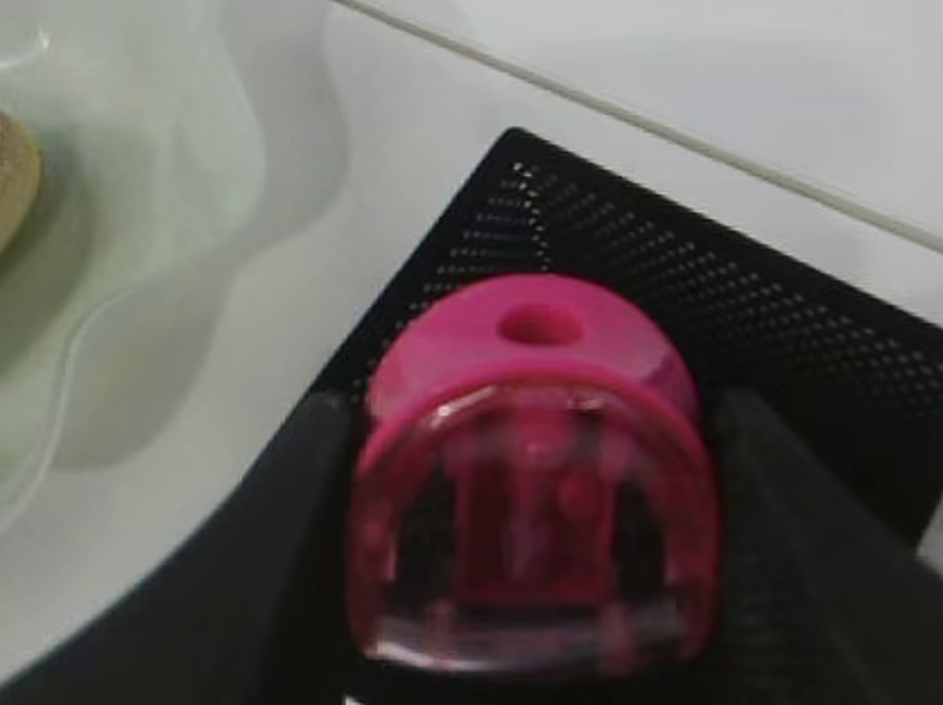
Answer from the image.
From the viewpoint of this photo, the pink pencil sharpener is 102 mm away.
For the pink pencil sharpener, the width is 33 mm.
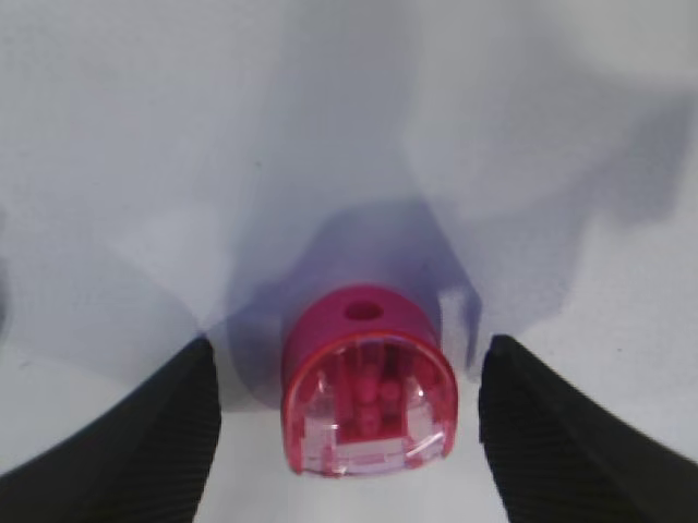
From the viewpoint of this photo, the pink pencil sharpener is 109 mm away.
